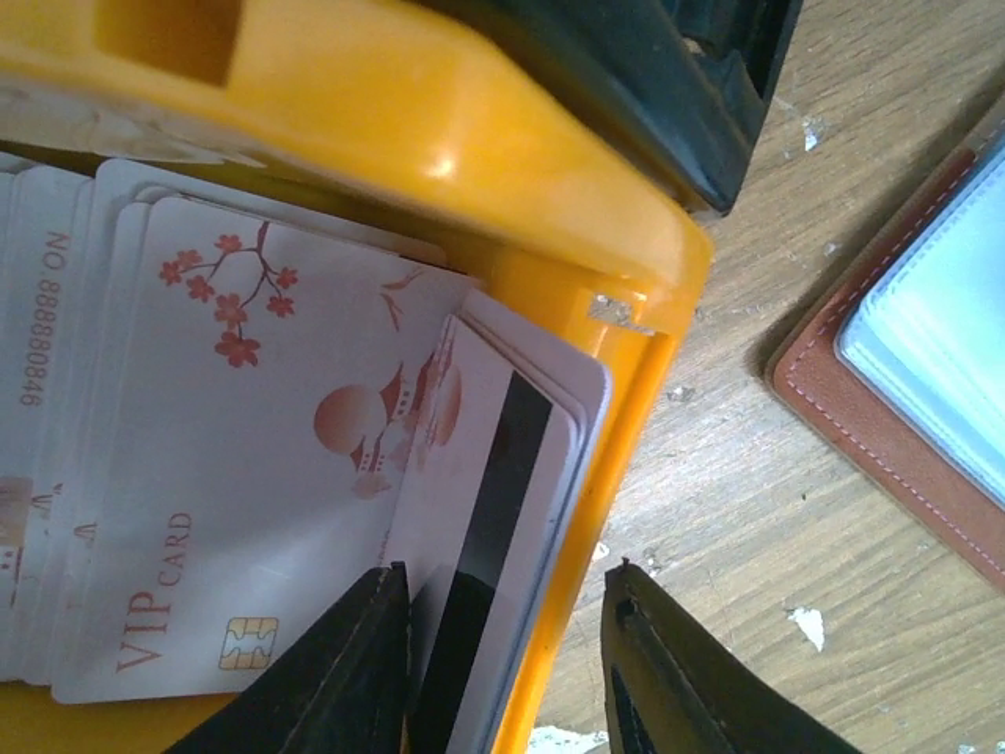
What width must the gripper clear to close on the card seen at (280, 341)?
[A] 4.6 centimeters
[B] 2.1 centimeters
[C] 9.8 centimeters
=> A
